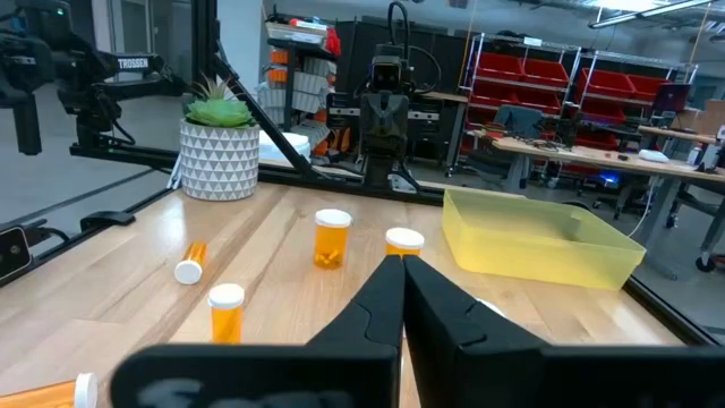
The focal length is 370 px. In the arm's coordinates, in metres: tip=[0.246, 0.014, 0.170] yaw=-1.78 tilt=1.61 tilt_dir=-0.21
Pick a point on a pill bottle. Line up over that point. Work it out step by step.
Pill bottle: at (333, 220)
Spot straight below the gripper: below the image
Error right in the image ≈ -0.033 m
Error up in the image ≈ 0.326 m
Image right, in the arm's axes = (cos(yaw), sin(yaw)) = (cos(-1.78), sin(-1.78)) = (-0.208, -0.978)
Image up, in the arm's axes = (-sin(yaw), cos(yaw)) = (0.978, -0.208)
Move = error right * image right + error up * image up = -0.033 * (-0.208, -0.978) + 0.326 * (0.978, -0.208) = (0.326, -0.036) m
Target = tip + move = (0.246, 0.014) + (0.326, -0.036) = (0.572, -0.022) m
Length of the move = sqrt(0.326^2 + (-0.036)^2) = 0.328 m
Lined up to begin with (within 0.02 m)? 0.328 >= 0.02, so no
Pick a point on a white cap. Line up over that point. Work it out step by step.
White cap: at (403, 238)
Spot straight below the gripper: below the image
Error right in the image ≈ 0.052 m
Error up in the image ≈ 0.299 m
Image right, in the arm's axes = (cos(yaw), sin(yaw)) = (cos(-1.78), sin(-1.78)) = (-0.208, -0.978)
Image up, in the arm's axes = (-sin(yaw), cos(yaw)) = (0.978, -0.208)
Move = error right * image right + error up * image up = 0.052 * (-0.208, -0.978) + 0.299 * (0.978, -0.208) = (0.282, -0.113) m
Target = tip + move = (0.246, 0.014) + (0.282, -0.113) = (0.528, -0.099) m
Length of the move = sqrt(0.282^2 + (-0.113)^2) = 0.304 m
Lined up to begin with (within 0.02 m)? 0.304 >= 0.02, so no
